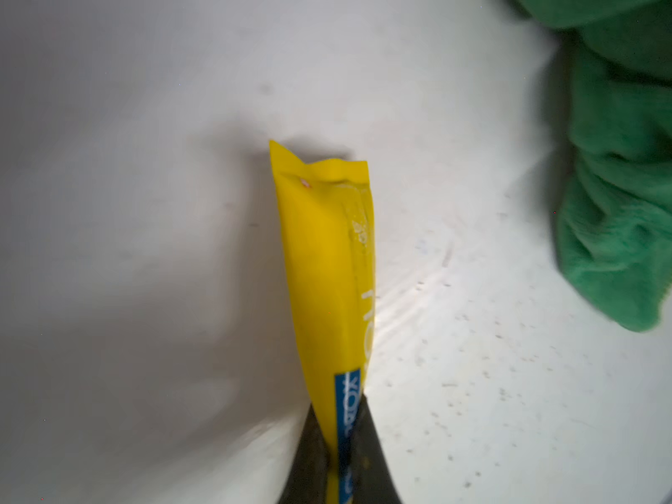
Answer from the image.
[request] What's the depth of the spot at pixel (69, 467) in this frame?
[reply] Relative to the camera, the spot at pixel (69, 467) sits at a depth of 3.7 in.
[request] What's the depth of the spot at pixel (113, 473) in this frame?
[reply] Relative to the camera, the spot at pixel (113, 473) sits at a depth of 3.8 in.
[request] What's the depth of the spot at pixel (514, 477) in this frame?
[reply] Relative to the camera, the spot at pixel (514, 477) sits at a depth of 5.5 in.
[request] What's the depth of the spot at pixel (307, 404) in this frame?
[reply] Relative to the camera, the spot at pixel (307, 404) sits at a depth of 4.5 in.
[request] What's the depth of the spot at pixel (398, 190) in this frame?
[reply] Relative to the camera, the spot at pixel (398, 190) sits at a depth of 4.5 in.
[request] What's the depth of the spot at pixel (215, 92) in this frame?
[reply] Relative to the camera, the spot at pixel (215, 92) sits at a depth of 3.7 in.
